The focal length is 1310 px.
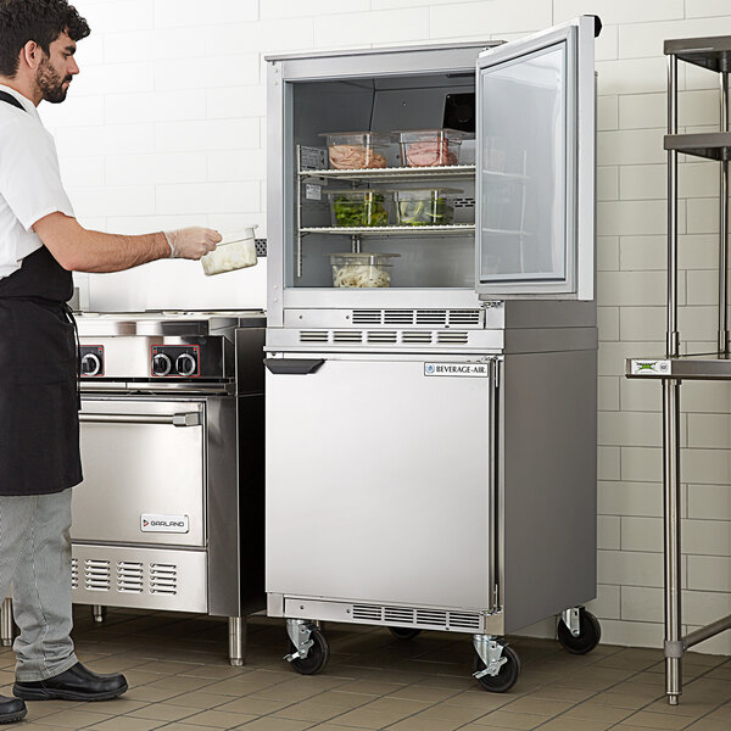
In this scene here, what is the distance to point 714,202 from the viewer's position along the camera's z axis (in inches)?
169

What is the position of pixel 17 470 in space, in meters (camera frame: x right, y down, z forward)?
(-0.92, 0.28, 3.48)

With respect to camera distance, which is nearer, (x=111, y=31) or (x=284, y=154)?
(x=284, y=154)

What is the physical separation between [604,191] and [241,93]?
1463 mm

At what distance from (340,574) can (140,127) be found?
82.6 inches

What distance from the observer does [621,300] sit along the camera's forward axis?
4.43 m

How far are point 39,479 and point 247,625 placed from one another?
1.54 meters

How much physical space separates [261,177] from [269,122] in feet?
2.61

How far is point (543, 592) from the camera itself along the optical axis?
4082 mm

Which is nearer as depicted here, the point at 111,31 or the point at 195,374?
the point at 195,374

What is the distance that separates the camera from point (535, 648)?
14.6ft

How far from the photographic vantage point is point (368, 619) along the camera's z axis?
158 inches

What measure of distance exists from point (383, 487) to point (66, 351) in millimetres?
1036

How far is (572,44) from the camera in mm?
3498

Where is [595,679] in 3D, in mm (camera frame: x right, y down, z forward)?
(704, 962, 4016)

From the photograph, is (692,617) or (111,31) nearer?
(692,617)

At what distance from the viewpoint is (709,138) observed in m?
3.61

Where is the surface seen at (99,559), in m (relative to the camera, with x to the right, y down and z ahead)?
(-0.87, 0.64, 4.29)

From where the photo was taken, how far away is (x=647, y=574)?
443 cm

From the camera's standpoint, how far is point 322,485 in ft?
13.3

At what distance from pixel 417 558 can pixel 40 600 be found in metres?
1.10
